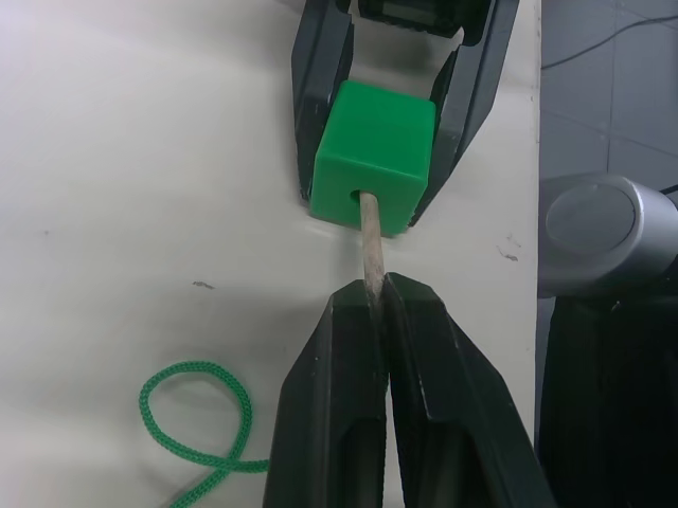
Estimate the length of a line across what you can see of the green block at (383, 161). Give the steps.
Real span ≈ 2.9 cm
Edge pixels: (320, 146), (428, 173)
Span in the image = √((428 − 320)² + (173 − 146)²) = 111 px
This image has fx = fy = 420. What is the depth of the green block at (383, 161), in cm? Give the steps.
Distance from the camera = focal length × real span / span in the image = 420 × 2.9 / 111 = 11.0 cm
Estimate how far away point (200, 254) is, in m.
0.12
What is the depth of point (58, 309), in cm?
11.2
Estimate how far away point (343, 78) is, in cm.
12.4
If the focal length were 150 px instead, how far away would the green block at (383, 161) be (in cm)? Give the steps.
Distance from the camera = focal length × real span / span in the image = 150 × 2.9 / 111 = 3.9 cm
